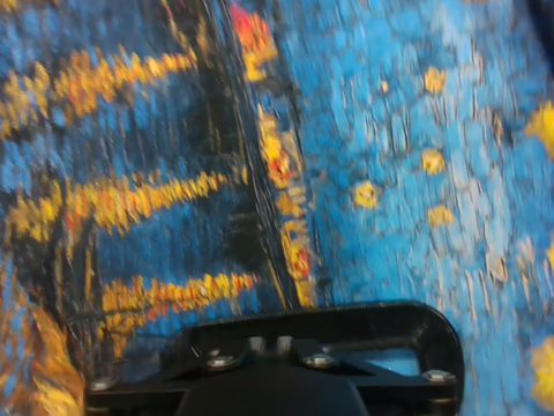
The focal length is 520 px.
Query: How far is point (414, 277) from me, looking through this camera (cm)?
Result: 51.1 centimetres.
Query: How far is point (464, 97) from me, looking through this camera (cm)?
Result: 51.2 centimetres.
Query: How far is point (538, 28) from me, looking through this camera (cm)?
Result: 50.0 centimetres.
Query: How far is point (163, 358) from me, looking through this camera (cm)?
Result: 54.9 centimetres.
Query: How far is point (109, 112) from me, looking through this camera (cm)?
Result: 57.9 centimetres.
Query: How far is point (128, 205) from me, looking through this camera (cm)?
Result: 56.8 centimetres.
